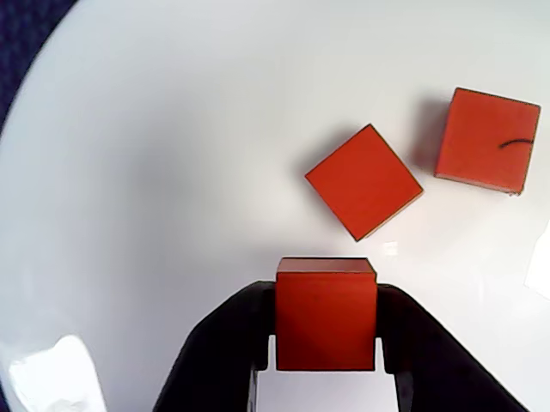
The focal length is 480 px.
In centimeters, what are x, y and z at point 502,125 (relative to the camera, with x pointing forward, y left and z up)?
(11.2, -5.0, 2.0)

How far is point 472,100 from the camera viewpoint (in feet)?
0.375

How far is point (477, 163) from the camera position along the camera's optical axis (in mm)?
114

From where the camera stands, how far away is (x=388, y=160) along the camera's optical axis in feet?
0.408

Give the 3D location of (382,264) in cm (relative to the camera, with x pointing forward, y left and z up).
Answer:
(14.1, -2.2, -1.9)

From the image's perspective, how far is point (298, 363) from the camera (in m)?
0.098

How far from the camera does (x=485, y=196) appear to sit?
0.439ft

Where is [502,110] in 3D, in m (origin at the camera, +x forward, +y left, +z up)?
(0.112, -0.050, 0.024)

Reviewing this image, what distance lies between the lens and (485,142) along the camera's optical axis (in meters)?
0.113

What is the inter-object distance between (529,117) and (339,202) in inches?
2.26

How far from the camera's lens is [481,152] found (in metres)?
0.113

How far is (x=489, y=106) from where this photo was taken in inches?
4.44

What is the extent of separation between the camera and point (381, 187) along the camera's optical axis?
0.124m

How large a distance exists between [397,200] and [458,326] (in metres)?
0.048
